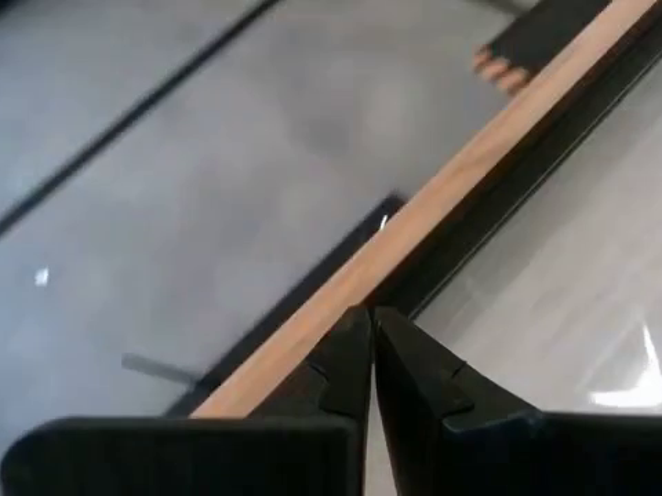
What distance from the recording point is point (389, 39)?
1414mm

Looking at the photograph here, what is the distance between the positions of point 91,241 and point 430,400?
1472 millimetres

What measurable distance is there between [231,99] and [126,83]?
446 millimetres

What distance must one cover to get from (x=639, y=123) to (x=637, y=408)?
13.9 cm

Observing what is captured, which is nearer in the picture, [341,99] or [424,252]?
[424,252]

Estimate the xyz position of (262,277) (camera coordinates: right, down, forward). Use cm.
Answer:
(-17.9, 7.8, 117.1)

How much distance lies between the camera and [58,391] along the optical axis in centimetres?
116.7

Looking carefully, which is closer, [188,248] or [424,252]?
[424,252]

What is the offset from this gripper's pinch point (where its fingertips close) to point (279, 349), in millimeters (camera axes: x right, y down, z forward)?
(-33, 25, 86)

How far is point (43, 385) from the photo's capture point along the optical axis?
3.882 ft

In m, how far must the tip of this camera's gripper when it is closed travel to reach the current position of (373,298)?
0.087

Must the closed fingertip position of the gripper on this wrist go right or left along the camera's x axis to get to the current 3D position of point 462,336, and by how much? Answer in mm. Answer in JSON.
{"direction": "right", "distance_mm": 48}

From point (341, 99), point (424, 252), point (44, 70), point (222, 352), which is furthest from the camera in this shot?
point (44, 70)

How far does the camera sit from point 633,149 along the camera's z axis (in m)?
0.217

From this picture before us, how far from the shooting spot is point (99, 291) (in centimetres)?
126.3

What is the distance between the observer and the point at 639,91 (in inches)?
9.02

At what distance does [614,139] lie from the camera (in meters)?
0.221

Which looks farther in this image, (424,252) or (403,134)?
(403,134)

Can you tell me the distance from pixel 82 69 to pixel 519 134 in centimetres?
189.0

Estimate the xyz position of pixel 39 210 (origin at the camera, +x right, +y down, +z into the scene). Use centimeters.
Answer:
(-94.1, -12.2, 143.5)

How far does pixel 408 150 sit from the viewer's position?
4.044 feet

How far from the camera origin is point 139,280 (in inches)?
49.10

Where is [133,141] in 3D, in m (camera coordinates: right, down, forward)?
(-0.651, -0.351, 1.468)

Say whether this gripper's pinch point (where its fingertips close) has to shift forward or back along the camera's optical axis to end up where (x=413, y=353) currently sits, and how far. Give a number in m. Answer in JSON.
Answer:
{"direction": "back", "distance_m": 0.031}

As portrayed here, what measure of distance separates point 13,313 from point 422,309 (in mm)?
1470

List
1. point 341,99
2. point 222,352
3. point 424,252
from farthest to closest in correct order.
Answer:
point 341,99 > point 222,352 > point 424,252

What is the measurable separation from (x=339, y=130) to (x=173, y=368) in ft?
2.618
